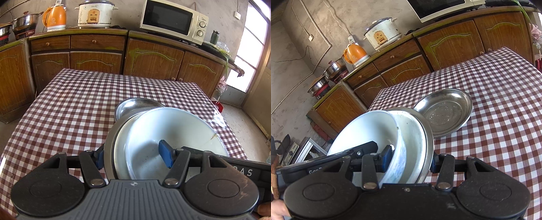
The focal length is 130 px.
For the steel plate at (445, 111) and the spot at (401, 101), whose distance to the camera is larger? spot at (401, 101)
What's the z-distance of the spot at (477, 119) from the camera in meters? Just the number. 0.309
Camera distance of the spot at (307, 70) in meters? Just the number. 1.619
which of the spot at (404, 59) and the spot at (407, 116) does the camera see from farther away spot at (404, 59)
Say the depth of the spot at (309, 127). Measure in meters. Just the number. 1.609
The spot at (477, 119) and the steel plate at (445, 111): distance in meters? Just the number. 0.112
